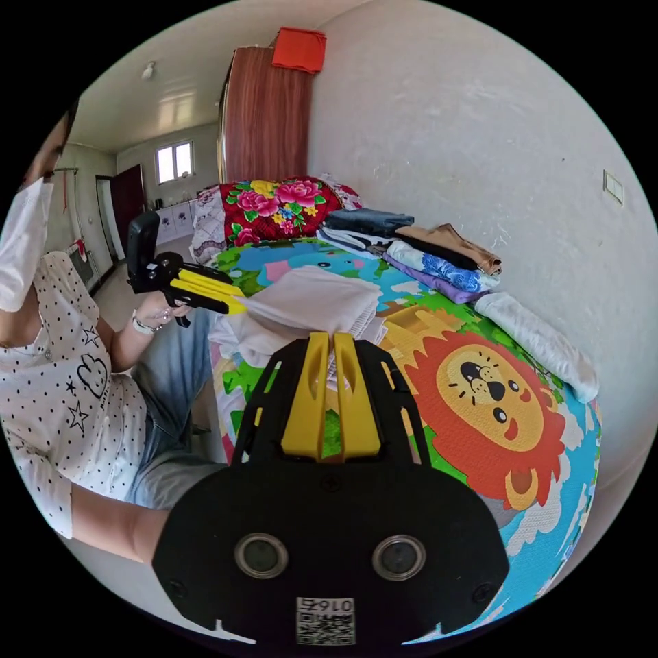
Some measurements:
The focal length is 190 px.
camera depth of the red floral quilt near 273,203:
91.2 centimeters.
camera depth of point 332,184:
106.2 centimeters.
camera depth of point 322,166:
129.7 centimeters.
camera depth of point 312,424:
6.6 centimeters.
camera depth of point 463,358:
36.1 centimeters.
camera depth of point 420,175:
75.0 centimeters.
